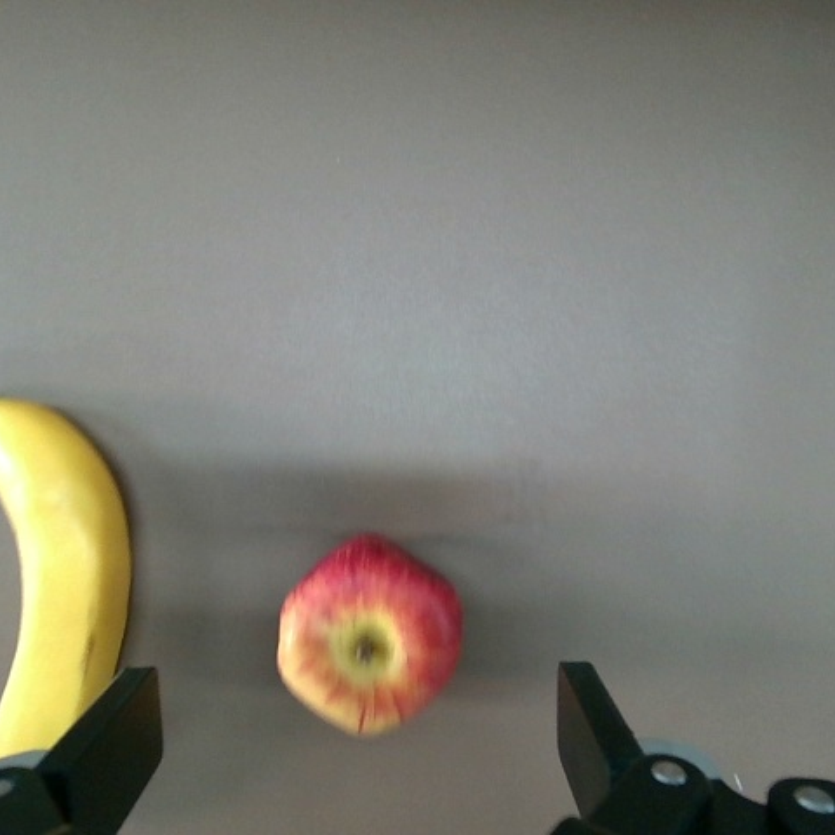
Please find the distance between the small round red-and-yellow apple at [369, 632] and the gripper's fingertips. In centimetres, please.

It measures 9.3 centimetres.

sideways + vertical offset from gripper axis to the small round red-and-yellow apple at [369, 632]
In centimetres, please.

Shift 0.3 centimetres left and 2.4 centimetres down.

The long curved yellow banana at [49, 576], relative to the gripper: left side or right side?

Left, judging by the image.

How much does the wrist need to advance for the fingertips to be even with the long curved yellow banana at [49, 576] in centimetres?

Looks like 10.1 centimetres.

